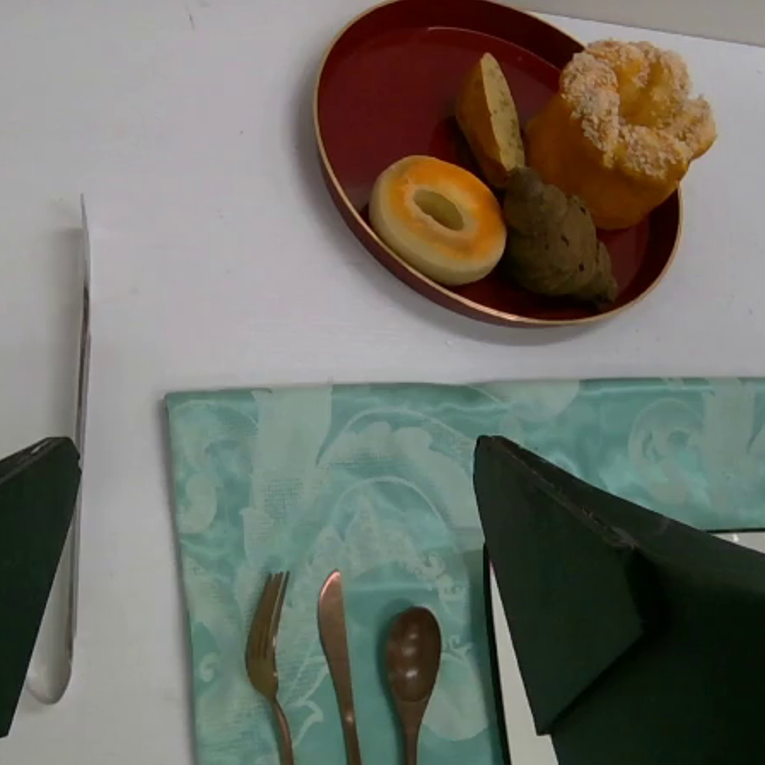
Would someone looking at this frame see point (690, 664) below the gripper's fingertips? Yes.
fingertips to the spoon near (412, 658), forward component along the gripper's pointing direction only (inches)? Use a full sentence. The approach-axis offset between the TCP and the spoon near (412, 658) is 1 inch.
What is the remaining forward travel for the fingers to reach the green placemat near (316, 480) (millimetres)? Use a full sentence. The fingertips would draw even with the green placemat near (316, 480) after a forward move of 116 millimetres.
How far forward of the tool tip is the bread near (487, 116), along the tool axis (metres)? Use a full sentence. The bread near (487, 116) lies ahead of the gripper tips, along the gripper axis, by 0.36 metres.
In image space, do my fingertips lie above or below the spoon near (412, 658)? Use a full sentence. The fingertips appear above the spoon near (412, 658) in the camera image.
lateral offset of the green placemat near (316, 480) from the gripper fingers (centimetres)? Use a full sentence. The side offset from the fingertips to the green placemat near (316, 480) works out to 2 centimetres right.
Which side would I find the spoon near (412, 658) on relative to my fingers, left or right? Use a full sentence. For alignment with the spoon near (412, 658), the direction of travel is right.
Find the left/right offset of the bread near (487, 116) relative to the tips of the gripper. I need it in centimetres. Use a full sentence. I need to move sideways to line up with the bread near (487, 116), and the move is 14 centimetres right.
